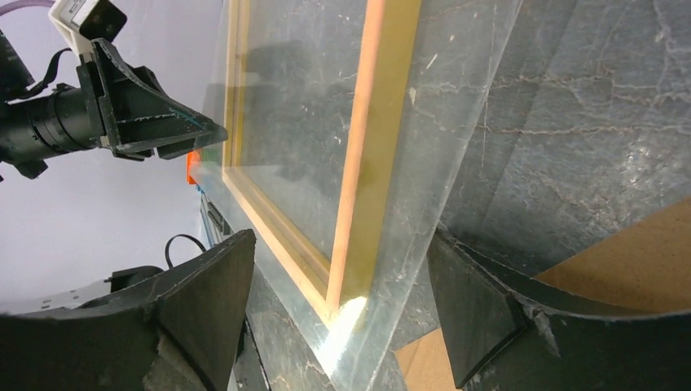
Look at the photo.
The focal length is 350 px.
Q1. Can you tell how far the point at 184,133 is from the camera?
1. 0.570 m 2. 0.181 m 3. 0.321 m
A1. 3

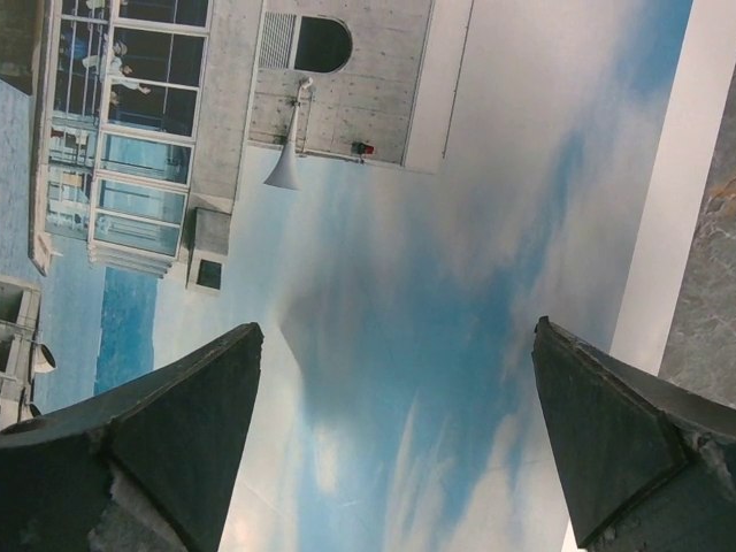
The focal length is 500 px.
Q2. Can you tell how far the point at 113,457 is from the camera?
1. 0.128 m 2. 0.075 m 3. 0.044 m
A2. 2

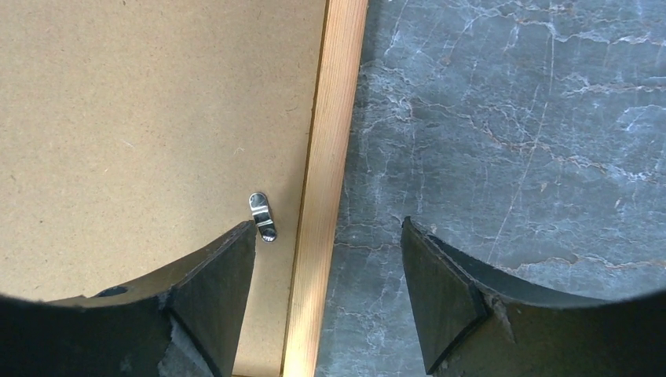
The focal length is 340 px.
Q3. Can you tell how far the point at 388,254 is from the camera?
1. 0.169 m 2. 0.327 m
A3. 1

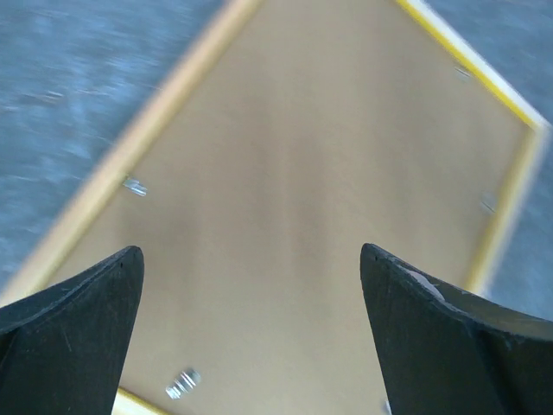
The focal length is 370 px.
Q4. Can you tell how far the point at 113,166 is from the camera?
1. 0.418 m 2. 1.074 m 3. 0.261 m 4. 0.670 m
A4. 3

